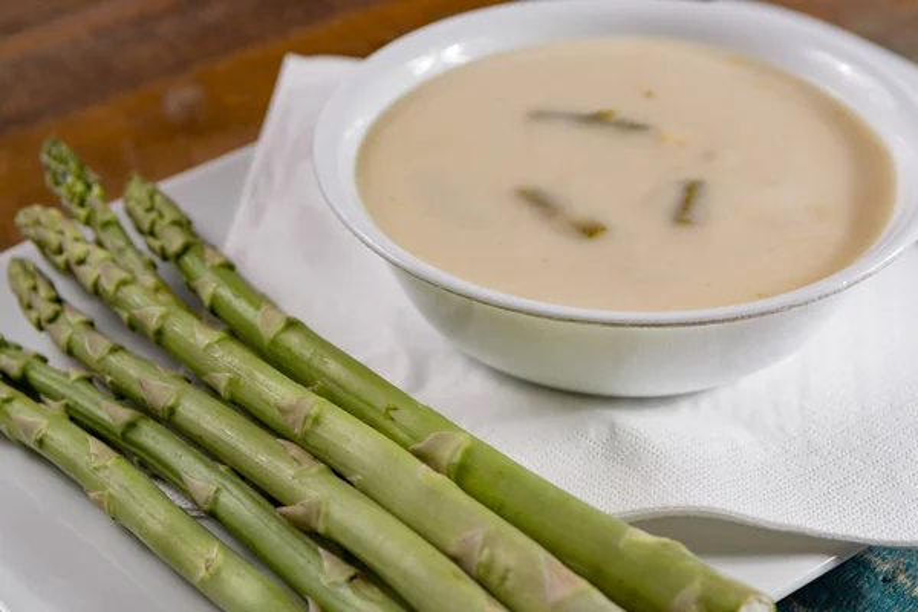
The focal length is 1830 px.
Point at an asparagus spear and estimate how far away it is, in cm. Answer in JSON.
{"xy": [97, 213], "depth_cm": 48.6}
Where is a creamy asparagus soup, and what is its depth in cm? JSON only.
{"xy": [625, 176], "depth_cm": 44.7}
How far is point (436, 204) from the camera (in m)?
0.444
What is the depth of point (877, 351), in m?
0.437
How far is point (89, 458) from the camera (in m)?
0.412
